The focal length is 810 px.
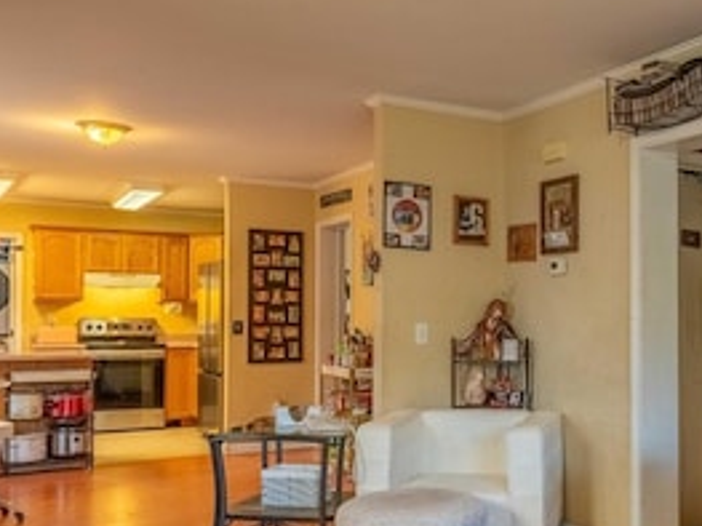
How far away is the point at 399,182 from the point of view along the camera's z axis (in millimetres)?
4588

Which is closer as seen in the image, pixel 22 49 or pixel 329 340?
pixel 22 49

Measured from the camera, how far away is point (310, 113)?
5174 mm

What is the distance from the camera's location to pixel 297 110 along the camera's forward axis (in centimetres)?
513

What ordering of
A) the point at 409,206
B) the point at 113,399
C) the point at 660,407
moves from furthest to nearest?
the point at 113,399, the point at 409,206, the point at 660,407

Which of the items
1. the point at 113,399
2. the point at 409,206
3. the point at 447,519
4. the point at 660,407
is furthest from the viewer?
the point at 113,399

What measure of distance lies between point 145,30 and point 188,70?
22.6 inches

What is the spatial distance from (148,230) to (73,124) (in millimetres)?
3822

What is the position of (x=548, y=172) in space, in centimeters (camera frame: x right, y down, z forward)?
(111, -50, 447)

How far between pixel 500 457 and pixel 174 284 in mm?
6214

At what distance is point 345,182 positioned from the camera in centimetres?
731

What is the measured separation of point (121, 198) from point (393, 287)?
4.68 m

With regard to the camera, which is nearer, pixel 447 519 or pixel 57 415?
pixel 447 519

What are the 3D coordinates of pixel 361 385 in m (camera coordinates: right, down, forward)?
(0.09, 0.79, 5.20)

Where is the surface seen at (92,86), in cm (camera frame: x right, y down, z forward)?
(-132, -91, 488)

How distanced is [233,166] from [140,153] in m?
0.75

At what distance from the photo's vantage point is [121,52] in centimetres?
423

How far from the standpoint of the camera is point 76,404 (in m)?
7.04

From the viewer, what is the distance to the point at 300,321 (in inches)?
306

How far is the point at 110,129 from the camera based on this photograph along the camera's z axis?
5567 mm

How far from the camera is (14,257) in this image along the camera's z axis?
30.3 ft

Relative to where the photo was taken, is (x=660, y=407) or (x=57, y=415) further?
(x=57, y=415)

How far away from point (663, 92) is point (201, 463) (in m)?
5.05
